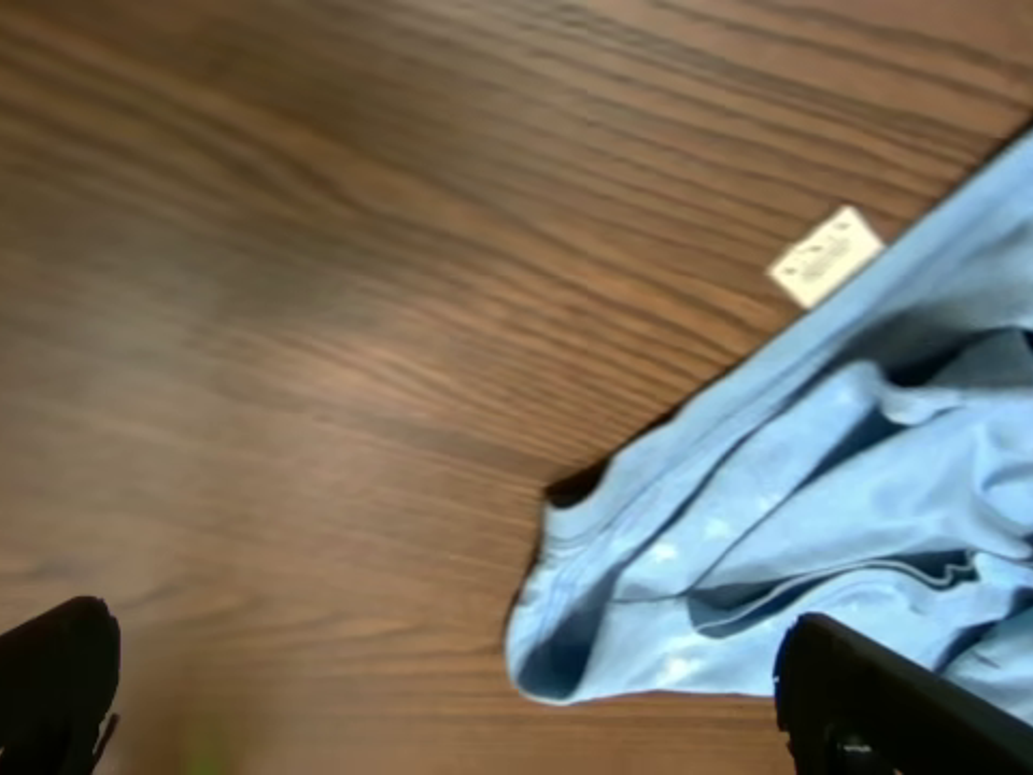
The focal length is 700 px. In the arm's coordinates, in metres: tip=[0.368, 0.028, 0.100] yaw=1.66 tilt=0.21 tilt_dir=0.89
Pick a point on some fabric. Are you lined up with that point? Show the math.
Fabric: at (887, 483)
Spot straight below the gripper: (387, 282)
Error right in the image ≈ 0.169 m
Error up in the image ≈ -0.080 m
Image right, in the arm's axes = (cos(yaw), sin(yaw)) = (cos(1.66), sin(1.66)) = (-0.089, 0.996)
Image up, in the arm's axes = (-sin(yaw), cos(yaw)) = (-0.996, -0.089)
Move = error right × image right + error up × image up = 0.169 × (-0.089, 0.996) + (-0.080) × (-0.996, -0.089) = (0.065, 0.175) m
Goal = tip + move = (0.368, 0.028) + (0.065, 0.175) = (0.433, 0.203) m
Length of the move = √(0.065² + 0.175²) = 0.187 m
Lined up (within 0.02 m)? 0.187 ≥ 0.02, so no
